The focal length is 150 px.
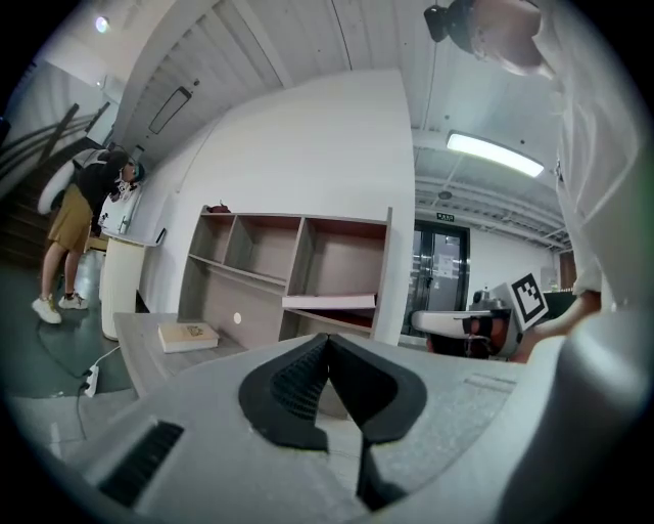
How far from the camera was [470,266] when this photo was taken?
260.8 cm

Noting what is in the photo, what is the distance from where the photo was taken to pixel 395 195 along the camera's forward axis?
20.97 inches

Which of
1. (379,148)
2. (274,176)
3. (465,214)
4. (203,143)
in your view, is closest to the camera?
(379,148)

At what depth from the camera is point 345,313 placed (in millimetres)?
474

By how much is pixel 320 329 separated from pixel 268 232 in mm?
452

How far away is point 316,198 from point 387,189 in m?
0.291

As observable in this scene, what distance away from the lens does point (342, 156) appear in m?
0.636

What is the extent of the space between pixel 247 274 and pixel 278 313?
200 mm

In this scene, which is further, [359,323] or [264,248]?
[264,248]

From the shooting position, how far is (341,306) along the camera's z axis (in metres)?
0.349

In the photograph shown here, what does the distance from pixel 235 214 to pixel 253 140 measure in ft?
2.460

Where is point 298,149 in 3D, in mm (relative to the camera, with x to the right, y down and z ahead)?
(-153, -581, 724)

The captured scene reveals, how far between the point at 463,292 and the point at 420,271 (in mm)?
1077

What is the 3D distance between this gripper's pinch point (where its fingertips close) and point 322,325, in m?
0.445

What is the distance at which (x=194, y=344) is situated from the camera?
0.429 metres

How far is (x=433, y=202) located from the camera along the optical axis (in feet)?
8.067

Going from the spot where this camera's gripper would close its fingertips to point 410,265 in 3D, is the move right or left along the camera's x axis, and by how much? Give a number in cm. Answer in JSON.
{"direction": "right", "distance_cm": 26.6}

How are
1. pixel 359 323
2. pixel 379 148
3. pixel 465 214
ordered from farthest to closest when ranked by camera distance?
pixel 465 214, pixel 379 148, pixel 359 323

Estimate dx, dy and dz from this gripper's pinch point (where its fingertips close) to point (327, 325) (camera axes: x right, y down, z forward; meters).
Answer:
(-0.008, 0.183, 0.399)

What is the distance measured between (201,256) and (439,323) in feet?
3.165

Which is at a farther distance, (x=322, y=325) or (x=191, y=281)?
(x=191, y=281)

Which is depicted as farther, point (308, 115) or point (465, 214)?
point (465, 214)

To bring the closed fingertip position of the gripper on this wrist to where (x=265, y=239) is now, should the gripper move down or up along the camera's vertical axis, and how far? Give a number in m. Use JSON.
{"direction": "up", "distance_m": 0.132}

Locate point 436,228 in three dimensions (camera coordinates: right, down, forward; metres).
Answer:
(2.457, -0.657, 3.014)

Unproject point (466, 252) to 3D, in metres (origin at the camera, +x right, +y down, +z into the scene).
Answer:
(3.048, -0.124, 2.709)

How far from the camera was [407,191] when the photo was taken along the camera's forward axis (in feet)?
1.718

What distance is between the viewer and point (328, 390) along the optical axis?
1.426 ft
